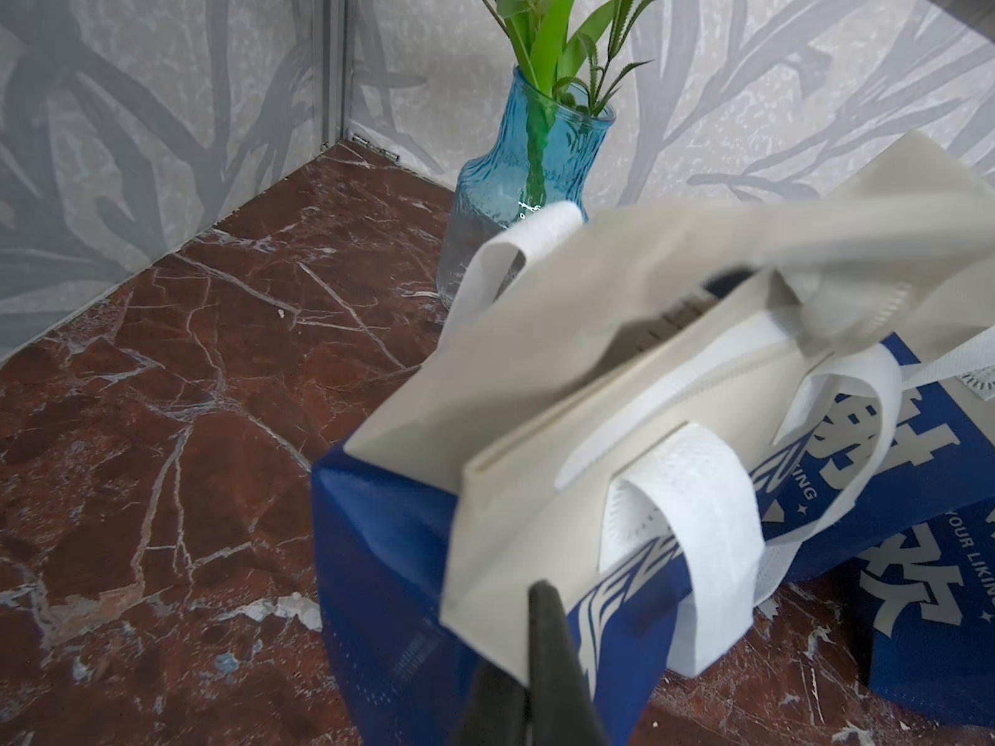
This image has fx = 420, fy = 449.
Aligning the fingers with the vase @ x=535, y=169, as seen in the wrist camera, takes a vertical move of 7 cm up.
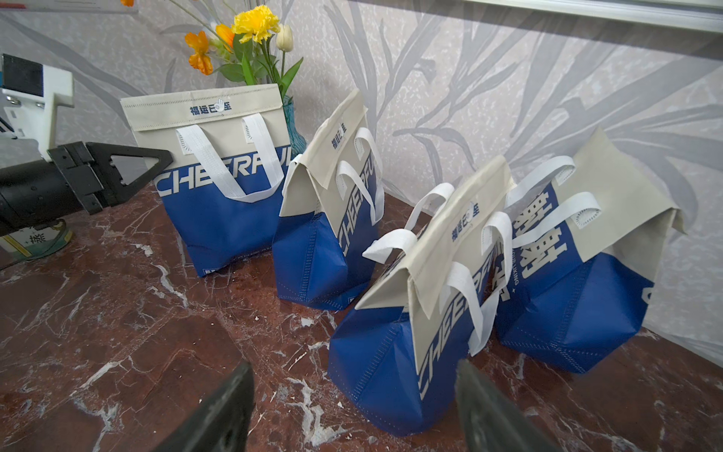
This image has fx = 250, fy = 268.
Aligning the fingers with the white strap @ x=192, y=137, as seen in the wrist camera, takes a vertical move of 4 cm up.
